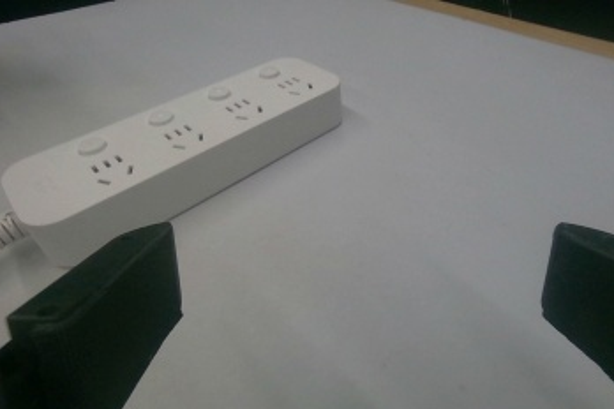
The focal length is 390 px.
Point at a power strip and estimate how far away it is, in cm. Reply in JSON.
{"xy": [119, 180], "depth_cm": 19.4}
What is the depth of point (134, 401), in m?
0.146
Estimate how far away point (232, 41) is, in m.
0.416
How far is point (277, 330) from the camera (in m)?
0.166
